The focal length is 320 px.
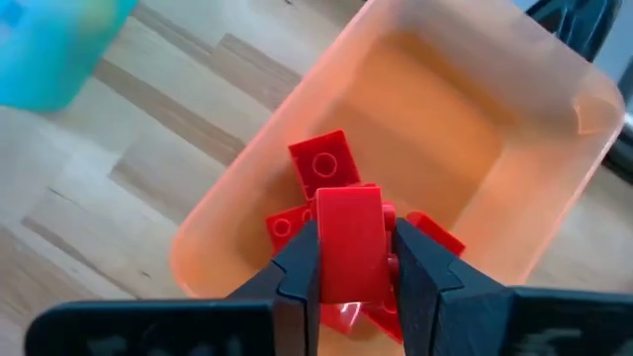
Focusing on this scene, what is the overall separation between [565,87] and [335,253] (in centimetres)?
15.6

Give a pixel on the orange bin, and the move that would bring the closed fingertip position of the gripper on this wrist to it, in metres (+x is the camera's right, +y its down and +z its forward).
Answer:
(475, 109), offset (0.090, -0.065, 0.102)

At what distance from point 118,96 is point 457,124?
214 mm

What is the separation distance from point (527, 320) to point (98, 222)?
213mm

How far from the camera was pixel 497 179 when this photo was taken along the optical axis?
0.21 metres

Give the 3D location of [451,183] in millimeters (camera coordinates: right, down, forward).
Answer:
(83, 3, 206)

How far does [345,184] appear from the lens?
0.17 m

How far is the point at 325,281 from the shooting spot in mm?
88

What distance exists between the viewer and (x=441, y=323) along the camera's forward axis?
2.44 inches

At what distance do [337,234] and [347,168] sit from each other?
0.09 meters

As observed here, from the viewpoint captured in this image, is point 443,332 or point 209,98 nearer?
point 443,332

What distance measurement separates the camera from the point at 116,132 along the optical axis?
0.19 m

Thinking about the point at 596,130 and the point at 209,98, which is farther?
the point at 209,98

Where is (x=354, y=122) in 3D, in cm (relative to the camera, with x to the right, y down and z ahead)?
(2.0, -3.6, 20.4)

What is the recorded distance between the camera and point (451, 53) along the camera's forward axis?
19.4cm

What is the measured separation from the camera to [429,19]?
18.1 cm

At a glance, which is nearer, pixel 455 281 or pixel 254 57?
pixel 455 281

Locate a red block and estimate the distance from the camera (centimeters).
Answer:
(348,242), 9.1 centimeters

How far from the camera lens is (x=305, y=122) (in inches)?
7.85
